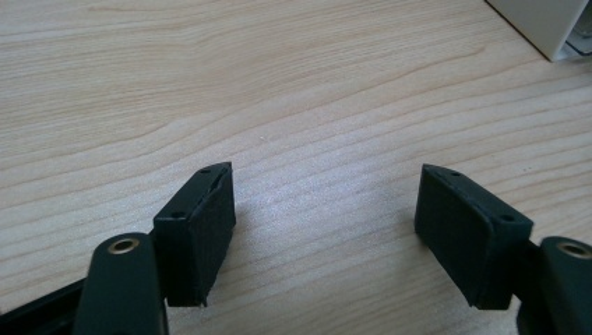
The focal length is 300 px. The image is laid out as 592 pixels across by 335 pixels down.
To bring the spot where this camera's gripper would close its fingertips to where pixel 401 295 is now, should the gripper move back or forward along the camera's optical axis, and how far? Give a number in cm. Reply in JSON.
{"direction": "back", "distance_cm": 1.7}

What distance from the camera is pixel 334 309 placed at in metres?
0.094

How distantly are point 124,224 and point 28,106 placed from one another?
78 mm

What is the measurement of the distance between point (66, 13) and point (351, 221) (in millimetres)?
188

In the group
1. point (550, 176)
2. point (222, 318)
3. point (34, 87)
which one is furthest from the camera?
point (34, 87)

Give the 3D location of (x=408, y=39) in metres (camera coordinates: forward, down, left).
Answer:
(0.156, -0.067, -0.058)

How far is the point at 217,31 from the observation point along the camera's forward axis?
0.520 ft

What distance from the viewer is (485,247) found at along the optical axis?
0.200ft

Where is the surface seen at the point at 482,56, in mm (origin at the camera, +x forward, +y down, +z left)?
(150, -56, -93)

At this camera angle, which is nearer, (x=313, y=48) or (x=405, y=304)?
(x=405, y=304)

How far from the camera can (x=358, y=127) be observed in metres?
0.128

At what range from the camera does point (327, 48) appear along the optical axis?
0.502 feet

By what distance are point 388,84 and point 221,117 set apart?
0.078 m

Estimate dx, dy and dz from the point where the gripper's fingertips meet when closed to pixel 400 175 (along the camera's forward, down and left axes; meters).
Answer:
(0.004, -0.005, -0.031)

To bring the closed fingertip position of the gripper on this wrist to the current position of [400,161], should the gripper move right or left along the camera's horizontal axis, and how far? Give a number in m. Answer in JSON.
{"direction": "right", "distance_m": 0.032}

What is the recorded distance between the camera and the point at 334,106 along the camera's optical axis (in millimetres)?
134

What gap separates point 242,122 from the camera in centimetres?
13.0

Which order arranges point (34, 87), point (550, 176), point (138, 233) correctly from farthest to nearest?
1. point (34, 87)
2. point (550, 176)
3. point (138, 233)

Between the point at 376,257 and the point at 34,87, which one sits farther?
the point at 34,87

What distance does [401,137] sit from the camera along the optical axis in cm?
12.6

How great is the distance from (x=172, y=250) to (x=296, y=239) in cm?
5.0

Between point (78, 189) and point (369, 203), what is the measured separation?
0.109 metres

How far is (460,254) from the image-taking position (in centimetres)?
6.9

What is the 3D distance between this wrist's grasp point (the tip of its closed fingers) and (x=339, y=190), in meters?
0.007

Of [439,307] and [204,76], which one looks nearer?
[439,307]

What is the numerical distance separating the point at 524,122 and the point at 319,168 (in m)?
0.093

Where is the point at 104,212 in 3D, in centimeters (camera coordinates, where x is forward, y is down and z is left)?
(10.9, 1.6, 7.0)
